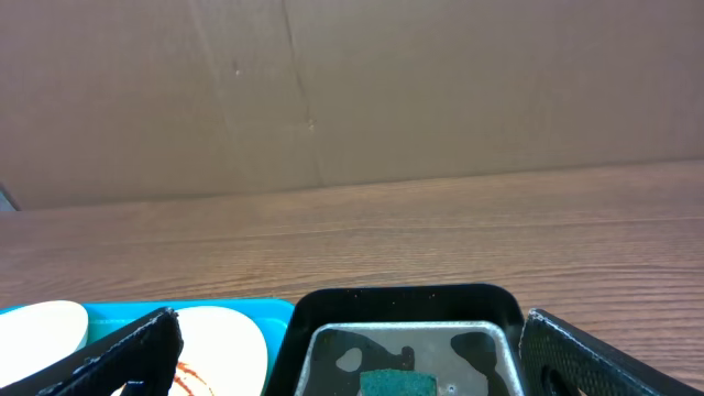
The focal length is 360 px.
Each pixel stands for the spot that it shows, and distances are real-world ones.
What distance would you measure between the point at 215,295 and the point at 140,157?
41.6 centimetres

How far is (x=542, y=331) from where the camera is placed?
0.085m

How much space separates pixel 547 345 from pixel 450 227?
402 mm

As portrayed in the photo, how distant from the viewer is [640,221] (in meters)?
0.422

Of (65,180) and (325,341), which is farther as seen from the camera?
(65,180)

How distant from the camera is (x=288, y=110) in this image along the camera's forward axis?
60.0 centimetres

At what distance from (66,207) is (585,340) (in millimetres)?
984

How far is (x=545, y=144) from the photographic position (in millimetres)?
561

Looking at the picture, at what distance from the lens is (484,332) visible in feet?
1.005

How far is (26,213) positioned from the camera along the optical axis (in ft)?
2.579

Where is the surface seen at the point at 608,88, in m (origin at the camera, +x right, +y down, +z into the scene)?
(0.376, -0.156, 0.510)

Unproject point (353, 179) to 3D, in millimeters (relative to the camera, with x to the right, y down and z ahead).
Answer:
(9, -30, 643)

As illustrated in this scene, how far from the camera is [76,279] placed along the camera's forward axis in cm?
49.7

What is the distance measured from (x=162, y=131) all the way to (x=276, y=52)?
0.895 ft

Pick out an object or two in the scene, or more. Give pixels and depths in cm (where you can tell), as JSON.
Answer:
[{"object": "pan", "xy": [407, 299], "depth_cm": 32.1}, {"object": "sponge", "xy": [398, 384]}]

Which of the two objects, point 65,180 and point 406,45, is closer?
point 406,45

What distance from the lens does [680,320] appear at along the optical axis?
29.2 centimetres

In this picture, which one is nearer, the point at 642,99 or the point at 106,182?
the point at 642,99
